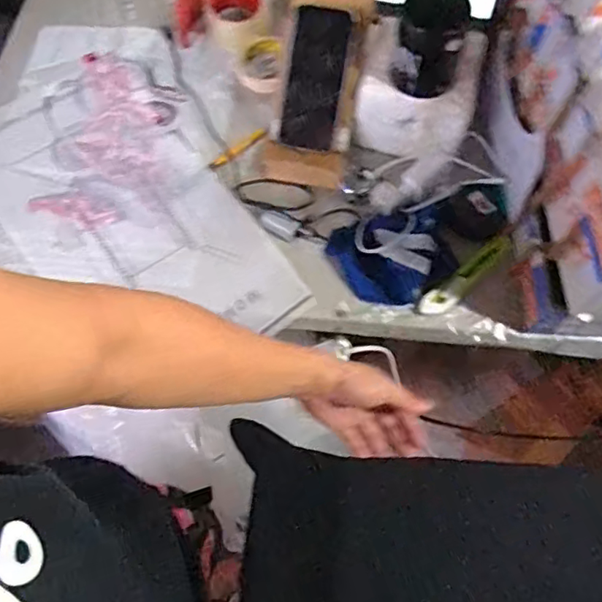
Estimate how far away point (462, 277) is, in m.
0.683
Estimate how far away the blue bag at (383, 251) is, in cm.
69.4
